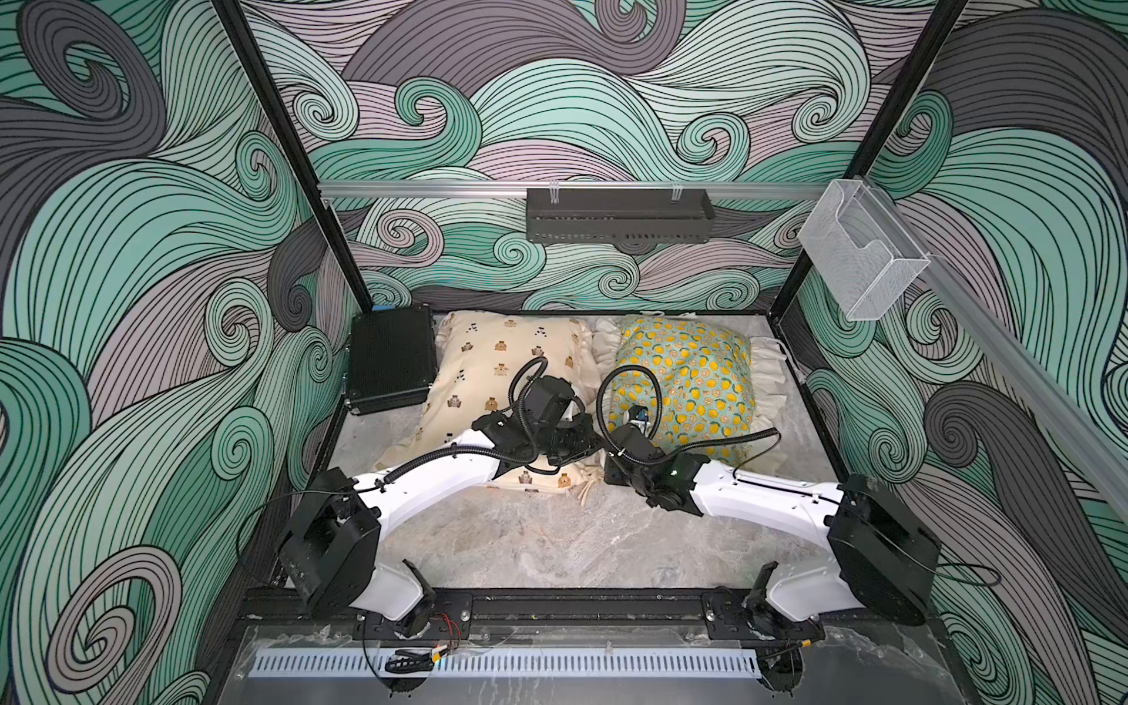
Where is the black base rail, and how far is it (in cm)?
(453, 617), 73.9 cm
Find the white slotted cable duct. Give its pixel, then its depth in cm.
(734, 660), 70.9 cm
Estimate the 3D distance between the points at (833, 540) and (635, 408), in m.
0.40
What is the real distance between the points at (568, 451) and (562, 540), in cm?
24.6
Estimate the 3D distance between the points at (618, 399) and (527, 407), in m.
0.34
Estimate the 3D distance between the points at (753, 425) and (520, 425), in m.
0.61
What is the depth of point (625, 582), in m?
0.79
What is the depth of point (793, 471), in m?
0.93
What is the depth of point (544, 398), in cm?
62.4
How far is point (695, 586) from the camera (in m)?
0.78
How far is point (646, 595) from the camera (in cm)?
78.2
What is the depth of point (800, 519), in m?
0.47
